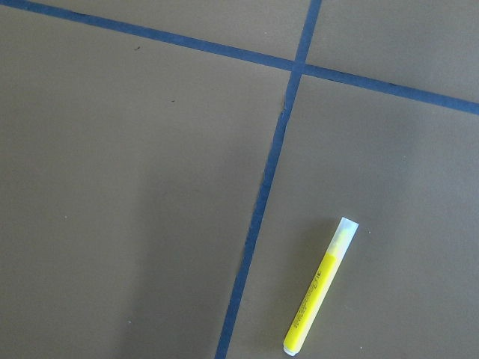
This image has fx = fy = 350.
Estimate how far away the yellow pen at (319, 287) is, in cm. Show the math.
Real span ≈ 1.6 cm
Edge pixels: (310, 283), (327, 291)
Apparent span = √((327 - 310)² + (291 - 283)²) = 19 px
Distance = focal length × real span / apparent span = 350 × 1.6 / 19 = 29.5 cm
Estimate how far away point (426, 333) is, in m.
0.312
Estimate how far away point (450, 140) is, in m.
0.316
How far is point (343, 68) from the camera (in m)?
0.326
